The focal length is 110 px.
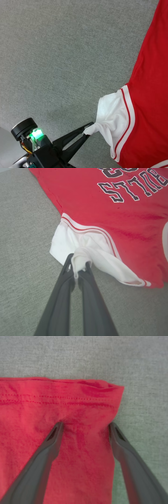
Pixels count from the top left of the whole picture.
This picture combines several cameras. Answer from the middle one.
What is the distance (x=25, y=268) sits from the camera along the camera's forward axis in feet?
0.512

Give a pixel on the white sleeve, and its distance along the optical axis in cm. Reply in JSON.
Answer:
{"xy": [77, 242], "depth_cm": 15.5}

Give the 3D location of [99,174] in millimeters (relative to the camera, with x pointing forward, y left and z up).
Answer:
(253, -36, 176)

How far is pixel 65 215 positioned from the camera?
0.611 feet

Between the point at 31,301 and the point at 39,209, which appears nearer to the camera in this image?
the point at 31,301

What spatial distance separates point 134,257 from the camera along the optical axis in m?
0.164

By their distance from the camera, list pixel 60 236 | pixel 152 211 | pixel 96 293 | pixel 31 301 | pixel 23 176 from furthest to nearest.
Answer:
pixel 23 176
pixel 152 211
pixel 60 236
pixel 31 301
pixel 96 293

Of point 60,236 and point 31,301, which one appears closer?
point 31,301

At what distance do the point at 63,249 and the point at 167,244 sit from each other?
0.156 meters

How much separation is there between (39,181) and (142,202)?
217mm

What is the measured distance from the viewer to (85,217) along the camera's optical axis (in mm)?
192

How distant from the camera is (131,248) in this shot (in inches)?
6.73

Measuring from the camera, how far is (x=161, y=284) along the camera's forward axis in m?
0.153

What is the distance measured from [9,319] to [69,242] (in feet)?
0.392

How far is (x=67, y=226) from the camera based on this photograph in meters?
0.172

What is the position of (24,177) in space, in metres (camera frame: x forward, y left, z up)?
(0.261, 0.144, 0.179)

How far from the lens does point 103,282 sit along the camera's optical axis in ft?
0.510

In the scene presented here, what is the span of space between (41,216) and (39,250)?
0.221 ft
